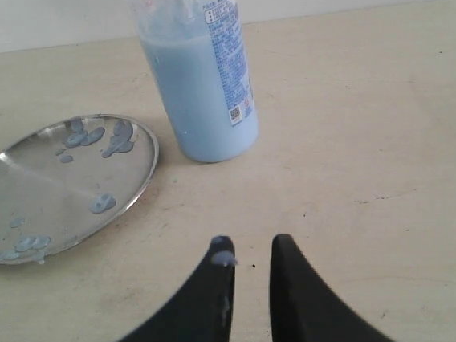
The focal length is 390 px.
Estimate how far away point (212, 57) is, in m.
0.321
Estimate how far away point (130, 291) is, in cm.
29.1
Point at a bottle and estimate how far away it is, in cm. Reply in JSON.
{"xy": [204, 93], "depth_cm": 33.8}
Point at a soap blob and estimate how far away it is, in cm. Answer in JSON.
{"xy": [223, 258], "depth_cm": 9.9}
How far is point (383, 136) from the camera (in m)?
0.379
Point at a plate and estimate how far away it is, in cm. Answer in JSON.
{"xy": [46, 189], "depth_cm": 39.2}
